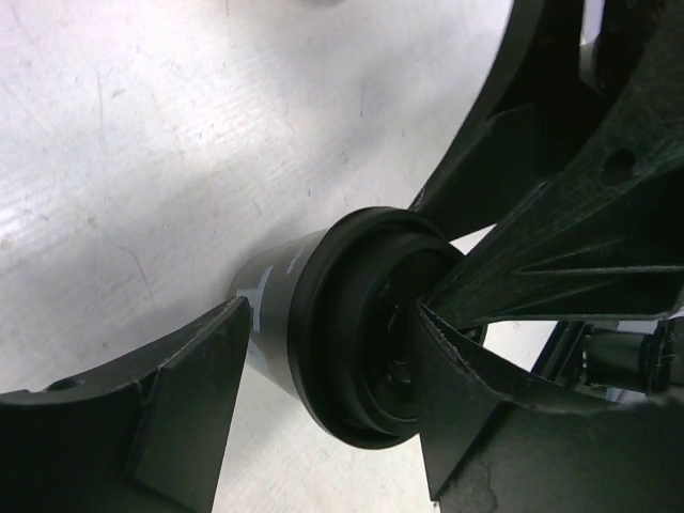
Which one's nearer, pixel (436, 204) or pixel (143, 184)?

pixel (436, 204)

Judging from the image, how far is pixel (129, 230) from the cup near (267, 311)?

8.1 cm

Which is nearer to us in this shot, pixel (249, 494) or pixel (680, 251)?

pixel (680, 251)

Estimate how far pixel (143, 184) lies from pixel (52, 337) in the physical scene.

7.5 cm

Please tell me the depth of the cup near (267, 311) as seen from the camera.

15.5 cm

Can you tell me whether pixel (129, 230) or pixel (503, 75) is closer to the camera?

pixel (503, 75)

